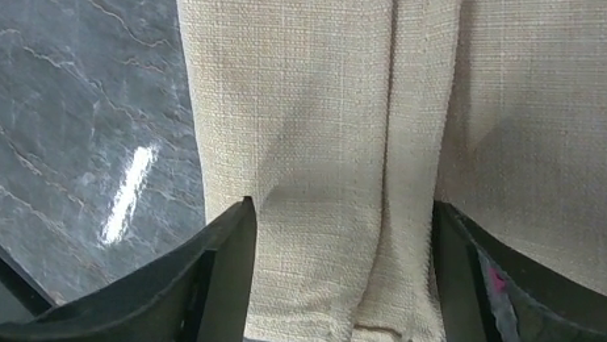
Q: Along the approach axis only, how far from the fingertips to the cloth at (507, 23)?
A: About 2.8 centimeters
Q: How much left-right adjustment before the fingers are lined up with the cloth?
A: Right by 4.3 centimeters
